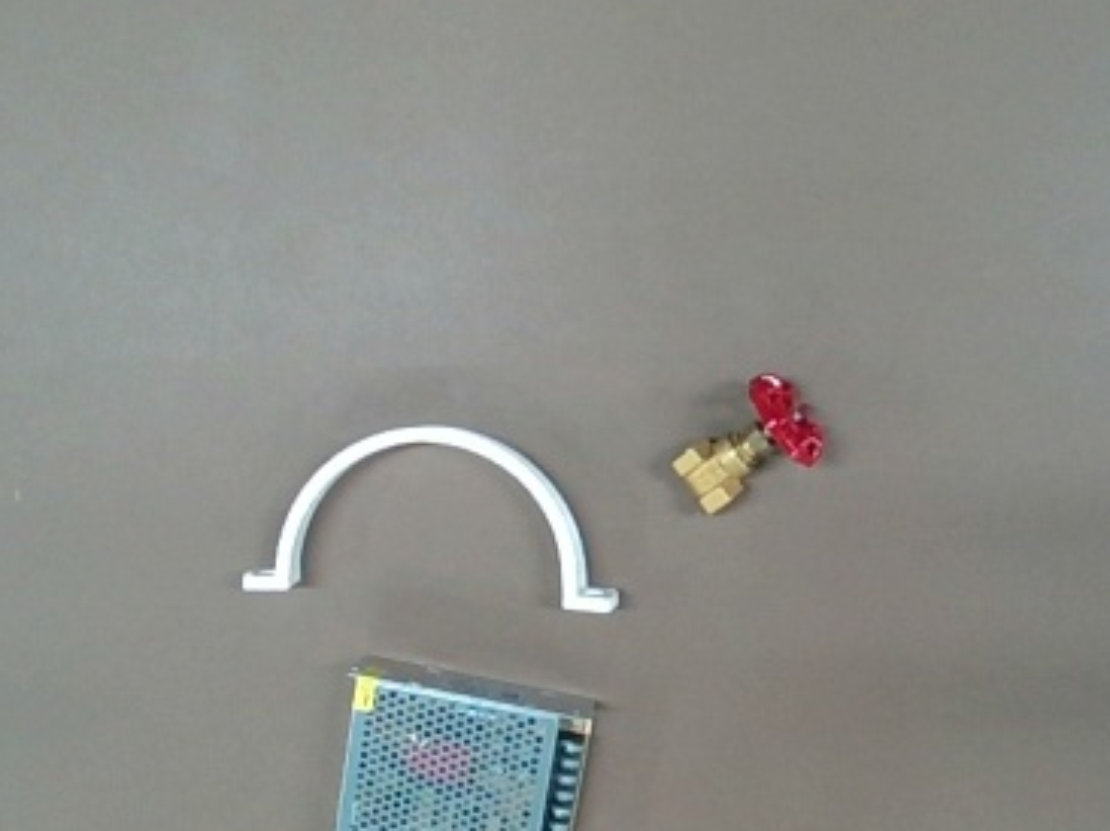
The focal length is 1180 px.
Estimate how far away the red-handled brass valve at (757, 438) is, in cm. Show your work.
Real span ≈ 7.1 cm
Edge pixels: (689, 485), (805, 407)
Apparent span = √((805 - 689)² + (485 - 407)²) = 140 px
Distance from the camera = focal length · real span / apparent span = 1180 · 7.1 / 140 = 59.8 cm
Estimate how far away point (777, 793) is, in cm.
65.2
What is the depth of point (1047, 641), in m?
0.630
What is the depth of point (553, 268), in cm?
61.1
